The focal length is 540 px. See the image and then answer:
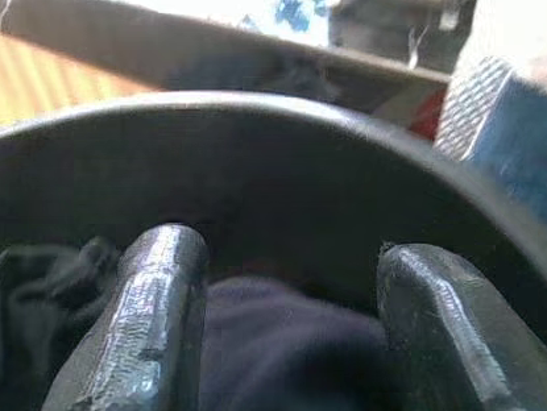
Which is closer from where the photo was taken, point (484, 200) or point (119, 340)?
point (119, 340)

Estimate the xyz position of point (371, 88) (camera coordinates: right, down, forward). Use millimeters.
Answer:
(72, -86, 401)

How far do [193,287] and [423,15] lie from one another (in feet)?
1.269

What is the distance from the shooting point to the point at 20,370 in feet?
0.702

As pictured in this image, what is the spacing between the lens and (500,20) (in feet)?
0.797

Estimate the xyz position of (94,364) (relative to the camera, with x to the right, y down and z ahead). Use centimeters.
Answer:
(-2.0, 1.8, 6.0)

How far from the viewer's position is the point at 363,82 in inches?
15.87

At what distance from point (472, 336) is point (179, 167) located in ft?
0.589

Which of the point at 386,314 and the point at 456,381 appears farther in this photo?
the point at 386,314

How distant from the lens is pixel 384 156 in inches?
7.74

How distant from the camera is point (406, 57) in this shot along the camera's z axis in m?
0.382

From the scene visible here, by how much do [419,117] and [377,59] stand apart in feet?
0.167

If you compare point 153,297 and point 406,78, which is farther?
point 406,78

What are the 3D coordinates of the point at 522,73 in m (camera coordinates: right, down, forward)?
(0.108, -0.057, 0.237)

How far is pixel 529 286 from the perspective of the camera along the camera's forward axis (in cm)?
14.7

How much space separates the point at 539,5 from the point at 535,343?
0.184 meters

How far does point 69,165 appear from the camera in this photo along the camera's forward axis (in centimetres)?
22.1

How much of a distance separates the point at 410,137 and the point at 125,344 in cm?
15.3

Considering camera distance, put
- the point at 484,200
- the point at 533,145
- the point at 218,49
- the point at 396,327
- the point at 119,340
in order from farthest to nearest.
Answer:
the point at 218,49, the point at 533,145, the point at 484,200, the point at 396,327, the point at 119,340

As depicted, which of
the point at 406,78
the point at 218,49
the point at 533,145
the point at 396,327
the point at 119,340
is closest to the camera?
the point at 119,340

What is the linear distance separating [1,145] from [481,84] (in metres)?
0.231

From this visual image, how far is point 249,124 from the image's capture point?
214mm

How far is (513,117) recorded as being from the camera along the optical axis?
0.256m
